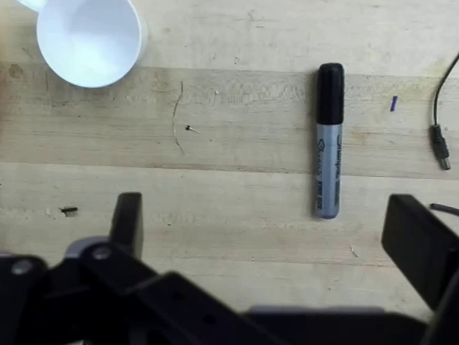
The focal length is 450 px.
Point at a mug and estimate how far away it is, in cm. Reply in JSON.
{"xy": [89, 32], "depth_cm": 31.7}
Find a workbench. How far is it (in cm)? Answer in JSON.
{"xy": [215, 205], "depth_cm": 42.5}
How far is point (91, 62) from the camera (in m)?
0.320
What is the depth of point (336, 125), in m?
0.378
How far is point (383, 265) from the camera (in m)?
0.439
